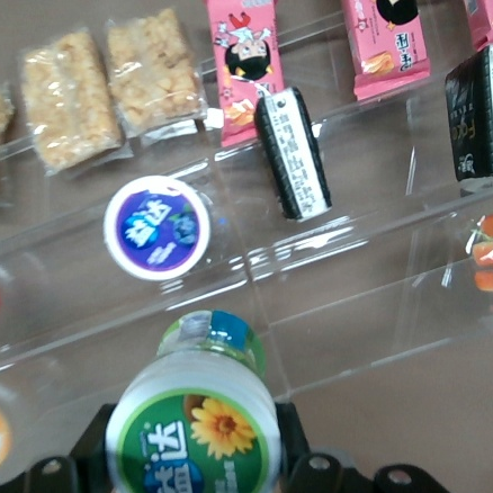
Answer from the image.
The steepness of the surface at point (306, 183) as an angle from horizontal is 2°.
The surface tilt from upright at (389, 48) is 84°.
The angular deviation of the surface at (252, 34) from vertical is 86°.
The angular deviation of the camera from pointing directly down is 4°.
